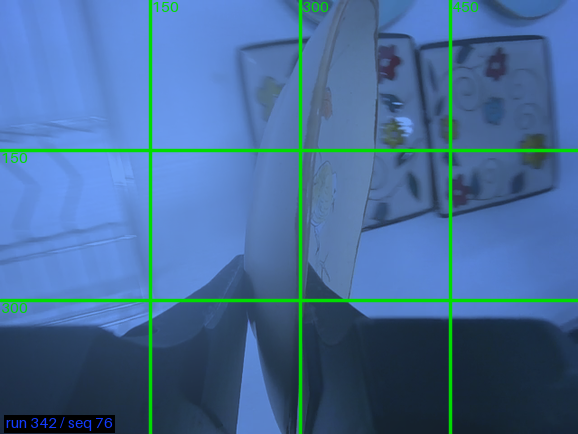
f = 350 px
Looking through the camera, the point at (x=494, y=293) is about 0.491 metres away.
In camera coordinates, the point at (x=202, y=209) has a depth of 0.364 metres.
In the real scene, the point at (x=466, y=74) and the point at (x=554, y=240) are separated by 0.284 metres, point to point.
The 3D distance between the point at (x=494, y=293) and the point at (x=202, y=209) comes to 0.415 metres.
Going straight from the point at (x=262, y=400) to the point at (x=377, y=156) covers 0.309 metres.
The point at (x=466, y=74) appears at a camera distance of 0.437 metres.
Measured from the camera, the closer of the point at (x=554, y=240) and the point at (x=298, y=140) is the point at (x=298, y=140).
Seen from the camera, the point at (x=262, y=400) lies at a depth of 0.400 metres.
